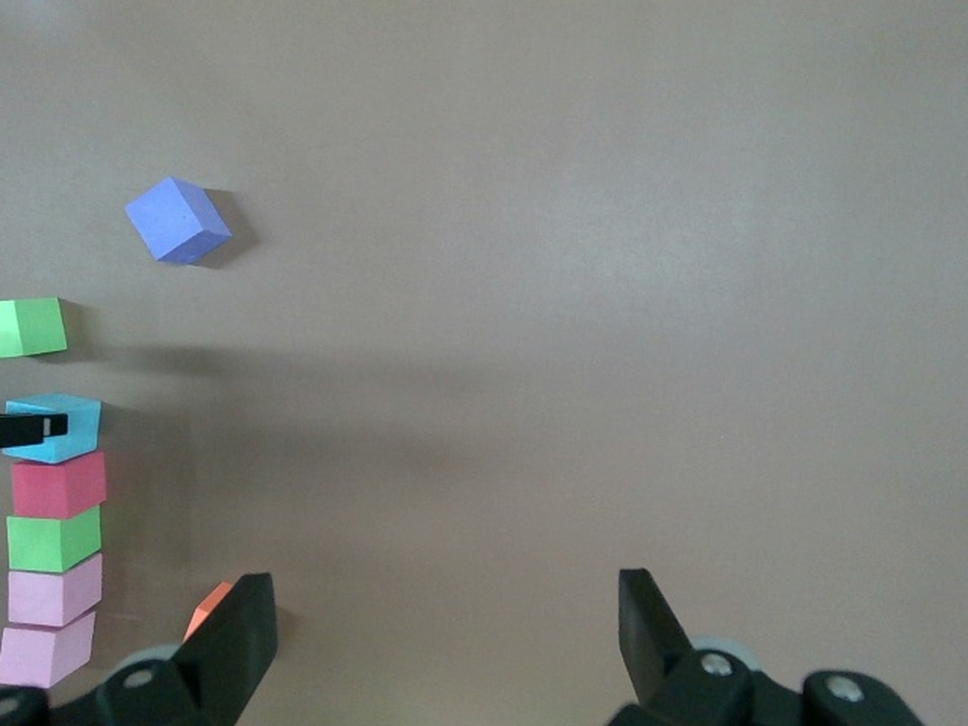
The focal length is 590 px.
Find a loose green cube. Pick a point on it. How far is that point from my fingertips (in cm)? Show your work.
Where the fingertips would meet: at (449, 578), depth ≈ 16.4 cm
Loose green cube: at (31, 327), depth ≈ 61.2 cm
Forward = object depth − fingertip depth = 61.2 − 16.4 = 44.8 cm
Right of the fingertips ≈ -47.2 cm
Down from the fingertips ≈ -10.0 cm
Total distance = √(forward² + right² + down²) = √(44.8² + (-47.2)² + (-10.0)²) = 65.8 cm
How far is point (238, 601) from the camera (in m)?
0.143
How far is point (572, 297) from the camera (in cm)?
62.2
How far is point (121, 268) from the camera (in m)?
0.653
